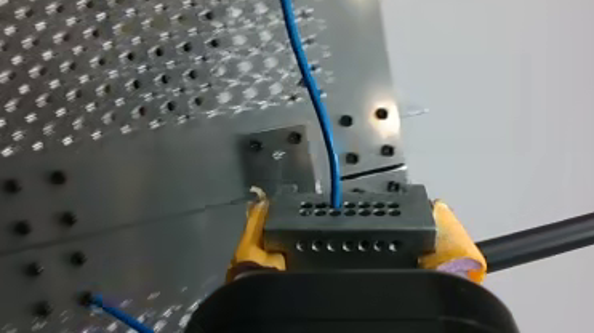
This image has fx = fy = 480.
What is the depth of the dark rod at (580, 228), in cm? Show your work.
Physical size: about 2.7 cm
Edge pixels: (577, 217), (585, 245)
Apparent size = sqrt((585 - 577)^2 + (245 - 217)^2) = 29 px
Distance = focal length * physical size / apparent size = 480 * 2.7 / 29 = 44.7 cm
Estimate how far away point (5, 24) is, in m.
0.33
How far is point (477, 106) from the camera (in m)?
0.44
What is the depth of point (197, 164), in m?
0.36
